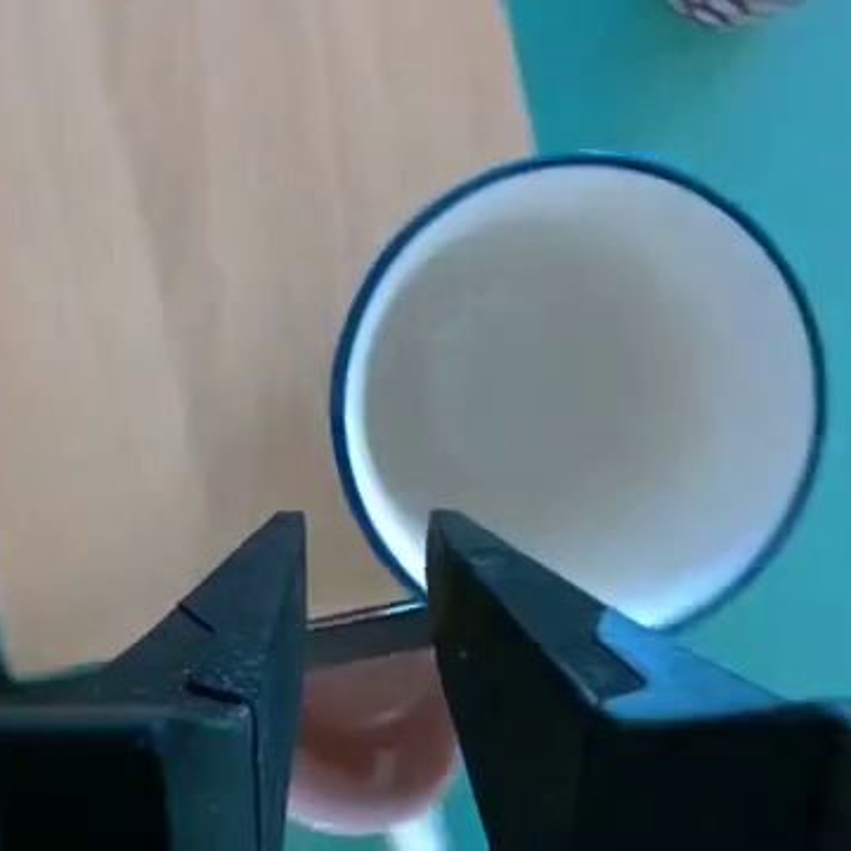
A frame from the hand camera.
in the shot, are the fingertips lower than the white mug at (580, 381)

Yep

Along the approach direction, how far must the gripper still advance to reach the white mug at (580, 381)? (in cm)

6.1 centimetres

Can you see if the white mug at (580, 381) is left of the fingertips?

Nope

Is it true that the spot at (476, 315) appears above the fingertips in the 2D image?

Yep

